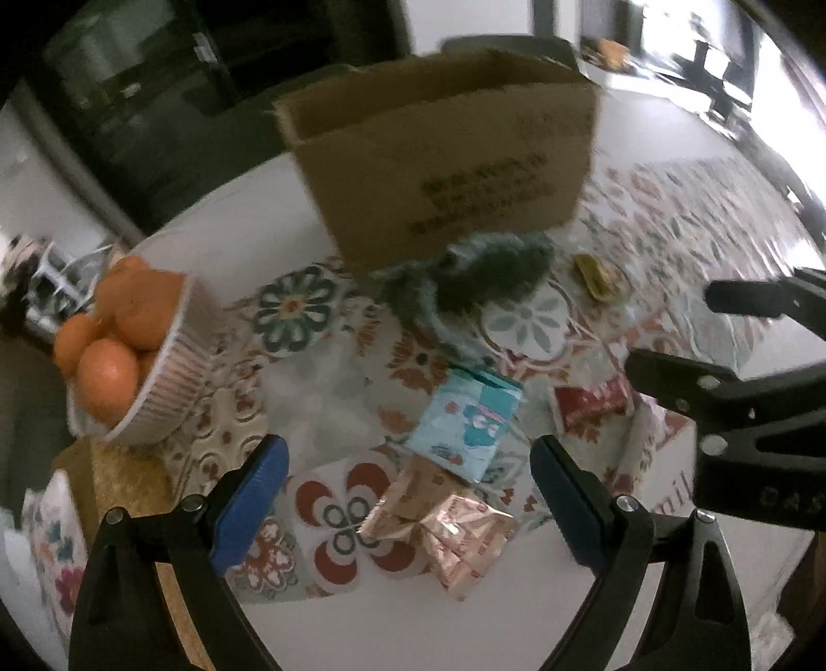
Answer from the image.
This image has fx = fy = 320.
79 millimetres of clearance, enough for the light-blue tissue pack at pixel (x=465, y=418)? Yes.
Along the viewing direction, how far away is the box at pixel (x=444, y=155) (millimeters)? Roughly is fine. 171
